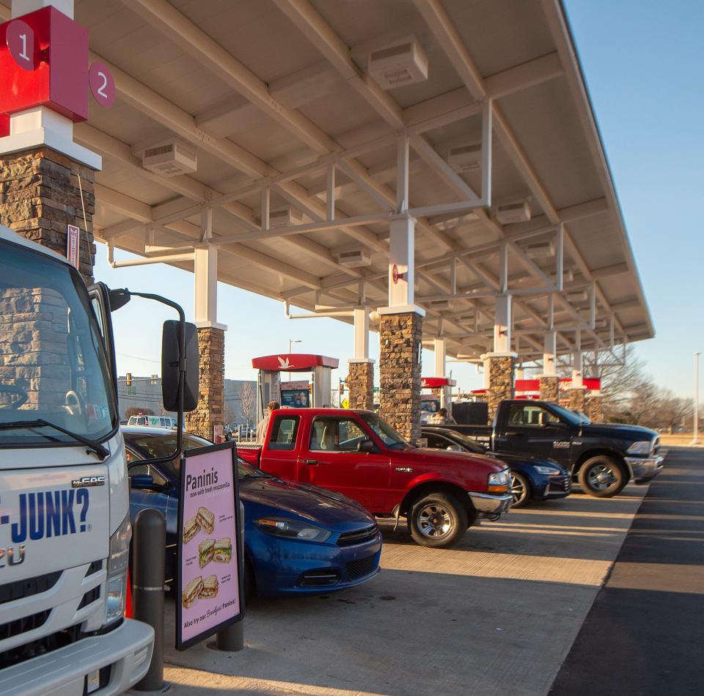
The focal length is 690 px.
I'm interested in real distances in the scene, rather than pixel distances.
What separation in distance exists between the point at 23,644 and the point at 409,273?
41.2 ft

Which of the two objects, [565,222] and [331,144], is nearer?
[331,144]

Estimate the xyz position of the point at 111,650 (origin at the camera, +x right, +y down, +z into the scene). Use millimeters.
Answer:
(-1065, 1336, 3033)

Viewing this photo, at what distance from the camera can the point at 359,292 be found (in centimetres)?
2611

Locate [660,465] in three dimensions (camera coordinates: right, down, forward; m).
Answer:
(6.27, 2.38, 13.95)

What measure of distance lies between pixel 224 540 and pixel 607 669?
2.81 m

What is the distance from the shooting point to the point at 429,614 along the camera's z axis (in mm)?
5961

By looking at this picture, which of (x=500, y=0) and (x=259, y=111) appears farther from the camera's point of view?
(x=259, y=111)

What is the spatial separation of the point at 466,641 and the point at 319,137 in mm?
11495

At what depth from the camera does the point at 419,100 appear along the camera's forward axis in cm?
1377

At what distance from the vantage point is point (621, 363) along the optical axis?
4812cm

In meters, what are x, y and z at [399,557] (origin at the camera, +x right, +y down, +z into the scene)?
(0.57, 2.52, 8.26)

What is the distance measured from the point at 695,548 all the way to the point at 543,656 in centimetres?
509

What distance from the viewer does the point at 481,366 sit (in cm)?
6003

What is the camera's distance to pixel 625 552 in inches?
347

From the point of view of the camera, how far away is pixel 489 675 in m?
4.62

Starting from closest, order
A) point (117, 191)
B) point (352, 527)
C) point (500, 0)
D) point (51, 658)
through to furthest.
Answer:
1. point (51, 658)
2. point (352, 527)
3. point (500, 0)
4. point (117, 191)

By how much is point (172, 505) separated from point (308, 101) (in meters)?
9.24

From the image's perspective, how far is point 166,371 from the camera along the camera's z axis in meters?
3.81

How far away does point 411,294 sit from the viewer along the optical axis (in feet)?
48.5

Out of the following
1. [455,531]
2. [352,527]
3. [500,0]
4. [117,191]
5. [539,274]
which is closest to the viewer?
[352,527]

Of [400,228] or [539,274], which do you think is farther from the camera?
[539,274]

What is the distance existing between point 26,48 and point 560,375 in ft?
194
